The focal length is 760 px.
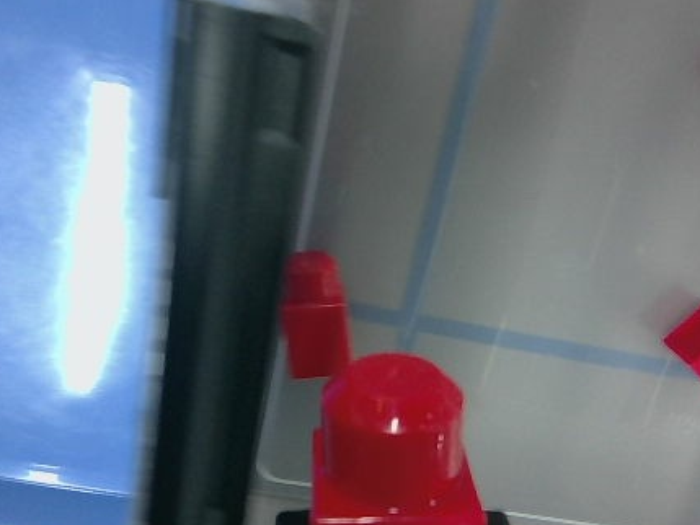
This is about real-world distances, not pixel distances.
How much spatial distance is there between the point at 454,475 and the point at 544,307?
0.268m

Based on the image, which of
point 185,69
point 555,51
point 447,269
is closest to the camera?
point 185,69

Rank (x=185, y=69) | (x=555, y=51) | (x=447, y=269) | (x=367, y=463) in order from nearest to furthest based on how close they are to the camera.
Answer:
(x=367, y=463) → (x=185, y=69) → (x=555, y=51) → (x=447, y=269)

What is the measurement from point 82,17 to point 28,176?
0.260 ft

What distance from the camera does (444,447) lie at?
5.64 inches

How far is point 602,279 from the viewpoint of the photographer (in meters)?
0.400

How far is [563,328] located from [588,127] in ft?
0.348

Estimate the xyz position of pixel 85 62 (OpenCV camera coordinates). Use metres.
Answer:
(-0.121, -0.091, 0.346)

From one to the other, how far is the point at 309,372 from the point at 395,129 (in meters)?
0.124

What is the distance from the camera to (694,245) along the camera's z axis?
0.398 metres

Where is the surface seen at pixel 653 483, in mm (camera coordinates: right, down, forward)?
(177, 129, 441)

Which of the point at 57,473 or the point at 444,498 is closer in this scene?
the point at 444,498

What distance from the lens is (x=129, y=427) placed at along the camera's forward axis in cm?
40.3

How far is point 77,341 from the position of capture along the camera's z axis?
15.18 inches

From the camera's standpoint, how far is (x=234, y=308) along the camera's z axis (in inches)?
8.16

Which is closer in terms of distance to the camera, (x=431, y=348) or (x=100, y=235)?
(x=100, y=235)

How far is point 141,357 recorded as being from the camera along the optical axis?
1.283ft

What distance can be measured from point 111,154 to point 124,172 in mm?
10

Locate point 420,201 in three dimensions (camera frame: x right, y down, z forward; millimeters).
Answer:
(35, -30, 380)

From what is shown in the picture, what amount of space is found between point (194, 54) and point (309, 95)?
30 millimetres

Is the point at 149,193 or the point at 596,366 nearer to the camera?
the point at 149,193

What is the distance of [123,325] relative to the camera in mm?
385

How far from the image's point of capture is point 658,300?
40.6 centimetres
